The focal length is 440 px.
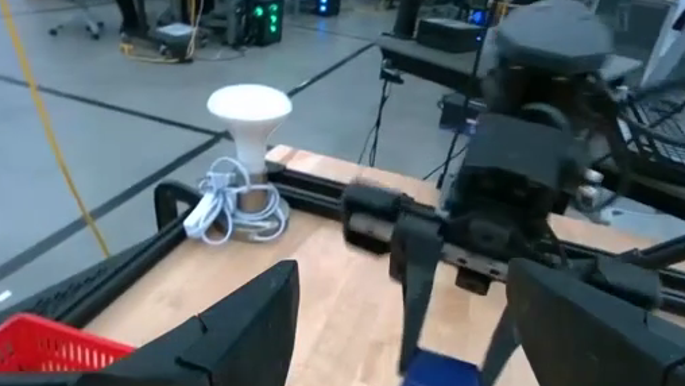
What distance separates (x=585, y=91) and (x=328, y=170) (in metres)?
0.482

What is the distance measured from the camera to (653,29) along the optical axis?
2.344 m

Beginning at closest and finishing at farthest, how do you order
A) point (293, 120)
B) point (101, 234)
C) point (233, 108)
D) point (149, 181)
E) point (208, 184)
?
point (233, 108) → point (208, 184) → point (101, 234) → point (149, 181) → point (293, 120)

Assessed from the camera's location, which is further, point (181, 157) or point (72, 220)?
point (181, 157)

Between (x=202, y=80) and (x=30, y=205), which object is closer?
(x=30, y=205)

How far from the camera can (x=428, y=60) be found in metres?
0.923

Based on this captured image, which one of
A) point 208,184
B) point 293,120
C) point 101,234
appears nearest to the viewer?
point 208,184

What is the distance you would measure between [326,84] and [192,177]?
1.851m

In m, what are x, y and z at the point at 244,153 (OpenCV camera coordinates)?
(-0.114, -0.046, 0.518)

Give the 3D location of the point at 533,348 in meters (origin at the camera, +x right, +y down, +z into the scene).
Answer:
(0.041, 0.033, 0.091)

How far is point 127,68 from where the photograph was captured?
360.3cm

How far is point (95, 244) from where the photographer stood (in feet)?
5.769

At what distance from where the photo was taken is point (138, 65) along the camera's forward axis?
12.019ft

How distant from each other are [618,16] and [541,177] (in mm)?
2851

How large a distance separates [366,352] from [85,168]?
227.7 cm

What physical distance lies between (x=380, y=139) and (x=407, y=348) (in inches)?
106.51

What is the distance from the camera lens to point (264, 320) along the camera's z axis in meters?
0.080

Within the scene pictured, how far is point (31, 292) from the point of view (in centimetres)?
152.3

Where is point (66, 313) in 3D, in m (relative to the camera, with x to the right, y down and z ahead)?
(-0.249, 0.109, 0.402)

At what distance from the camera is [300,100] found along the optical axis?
3.360m

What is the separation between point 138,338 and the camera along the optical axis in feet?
1.337

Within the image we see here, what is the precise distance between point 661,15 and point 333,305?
2.755 meters
